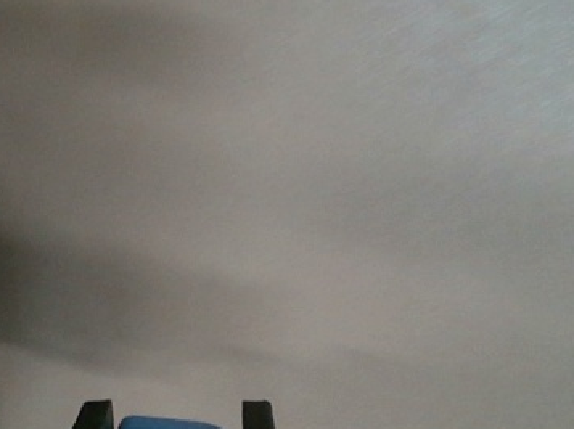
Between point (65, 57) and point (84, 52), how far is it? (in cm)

Roughly 0.7 cm.

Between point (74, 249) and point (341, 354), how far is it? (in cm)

Roughly 10.6 cm.

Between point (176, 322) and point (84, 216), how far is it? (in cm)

Roughly 5.2 cm.

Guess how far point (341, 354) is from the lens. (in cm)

Roughly 23.6 cm.

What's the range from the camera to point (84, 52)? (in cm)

Roughly 20.1 cm.

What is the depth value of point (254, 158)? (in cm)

Roughly 21.4 cm.

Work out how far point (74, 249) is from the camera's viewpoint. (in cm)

Roughly 21.8 cm.

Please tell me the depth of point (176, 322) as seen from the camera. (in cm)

Roughly 22.8 cm.

